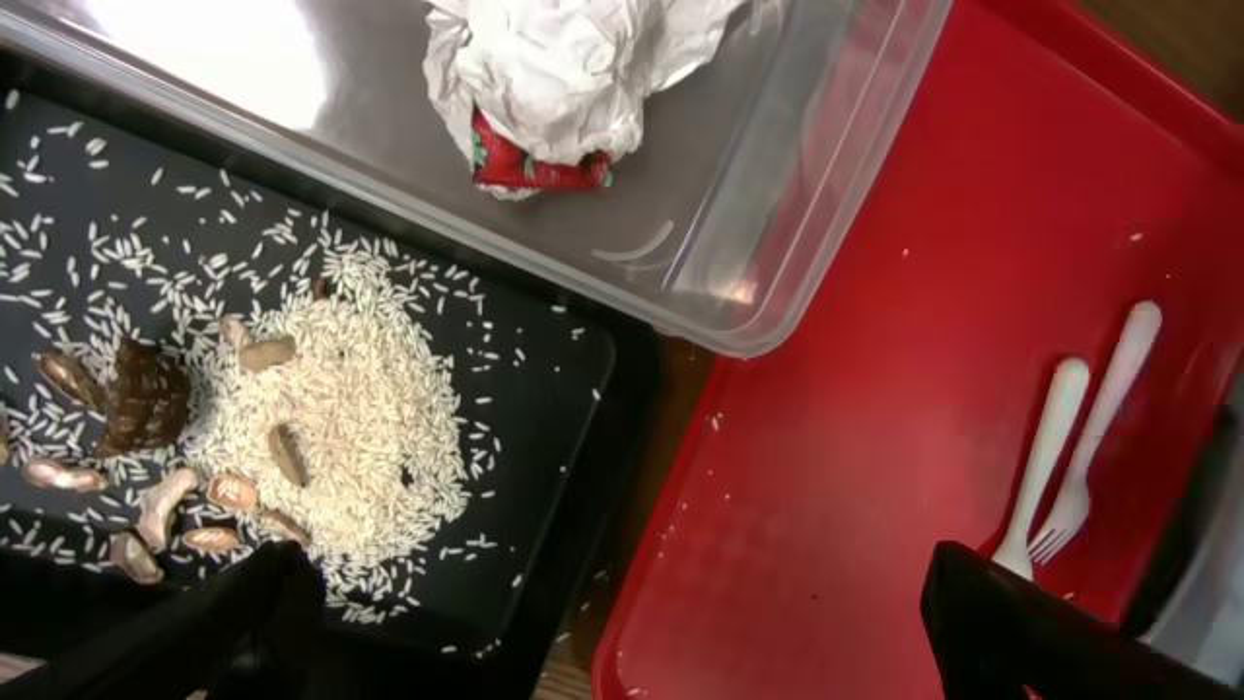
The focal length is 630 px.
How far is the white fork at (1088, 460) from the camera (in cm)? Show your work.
Physical size ≈ 15.7 cm
Endpoints: (1044, 563), (1156, 305)
Apparent size = sqrt((1156 - 1044)^2 + (563 - 305)^2) = 281 px
Depth = focal length * physical size / apparent size = 630 * 15.7 / 281 = 35.2 cm
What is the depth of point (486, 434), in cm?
27.6
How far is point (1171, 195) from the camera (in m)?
0.346
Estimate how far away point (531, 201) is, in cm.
26.3
